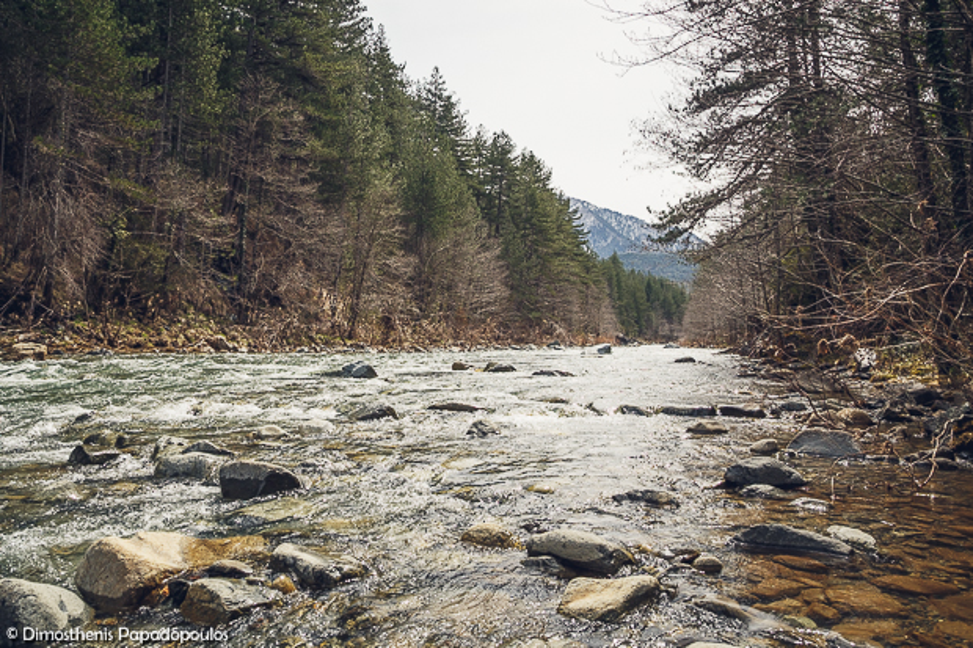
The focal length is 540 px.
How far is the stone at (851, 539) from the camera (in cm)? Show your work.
Endpoints: (828, 527), (876, 548)
Actual size: about 33.4 cm
Size in the image = sqrt((876 - 828)^2 + (548 - 527)^2) = 52 px
Depth = focal length * actual size / size in the image = 540 * 33.4 / 52 = 346.8 cm
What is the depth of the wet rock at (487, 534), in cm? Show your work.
Endpoints: (460, 537), (520, 542)
Actual size: about 39.5 cm
Size in the image = sqrt((520 - 460)^2 + (542 - 537)^2) = 60 px
Depth = focal length * actual size / size in the image = 540 * 39.5 / 60 = 355.5 cm
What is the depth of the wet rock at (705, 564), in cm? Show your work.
Endpoints: (691, 563), (723, 566)
Actual size: about 18.0 cm
Size in the image = sqrt((723 - 691)^2 + (566 - 563)^2) = 32 px
Depth = focal length * actual size / size in the image = 540 * 18.0 / 32 = 303.8 cm
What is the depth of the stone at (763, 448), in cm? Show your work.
Endpoints: (749, 448), (778, 448)
Actual size: about 32.0 cm
Size in the image = 778 - 749 = 29 px
Depth = focal length * actual size / size in the image = 540 * 32.0 / 29 = 595.9 cm
